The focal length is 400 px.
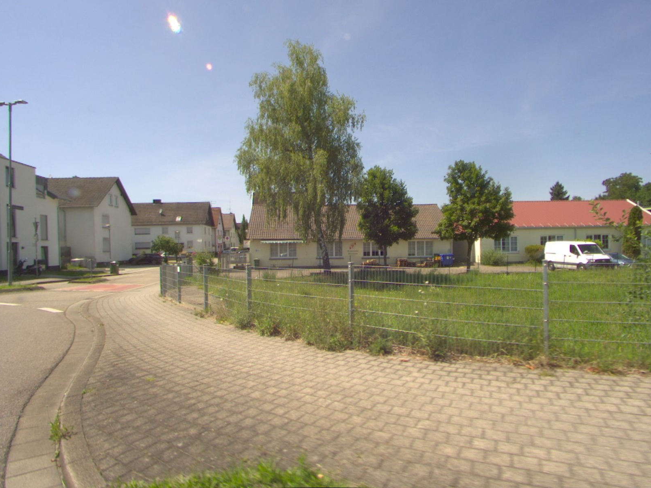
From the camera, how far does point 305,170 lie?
2162 cm

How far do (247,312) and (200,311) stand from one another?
3.06 metres

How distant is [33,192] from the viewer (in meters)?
33.0

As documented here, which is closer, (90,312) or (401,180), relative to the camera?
(90,312)

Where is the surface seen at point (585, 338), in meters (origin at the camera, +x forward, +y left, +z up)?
(7.67, -4.98, -1.75)

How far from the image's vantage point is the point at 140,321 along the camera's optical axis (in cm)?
837

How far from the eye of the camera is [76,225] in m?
45.9

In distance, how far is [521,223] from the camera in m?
42.2

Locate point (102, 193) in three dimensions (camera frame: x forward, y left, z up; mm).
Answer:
(47782, 26681, 5817)

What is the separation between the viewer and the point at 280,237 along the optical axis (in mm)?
39041

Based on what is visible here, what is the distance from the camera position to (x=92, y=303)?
12.2m

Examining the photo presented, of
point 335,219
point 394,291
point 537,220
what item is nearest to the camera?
point 394,291

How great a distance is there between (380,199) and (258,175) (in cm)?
1022

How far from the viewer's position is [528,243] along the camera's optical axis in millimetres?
41594

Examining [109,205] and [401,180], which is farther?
[109,205]

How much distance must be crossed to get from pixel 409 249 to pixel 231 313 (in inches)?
1369

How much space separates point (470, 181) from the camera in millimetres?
29137

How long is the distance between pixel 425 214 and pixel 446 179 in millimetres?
14019

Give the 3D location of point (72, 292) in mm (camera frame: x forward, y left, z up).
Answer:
(17089, 10905, -2000)

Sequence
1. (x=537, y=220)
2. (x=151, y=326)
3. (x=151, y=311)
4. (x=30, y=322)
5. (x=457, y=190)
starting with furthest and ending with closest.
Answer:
(x=537, y=220) → (x=457, y=190) → (x=151, y=311) → (x=30, y=322) → (x=151, y=326)

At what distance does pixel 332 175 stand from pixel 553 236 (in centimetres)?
3014

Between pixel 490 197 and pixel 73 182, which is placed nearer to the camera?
pixel 490 197

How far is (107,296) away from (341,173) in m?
13.5
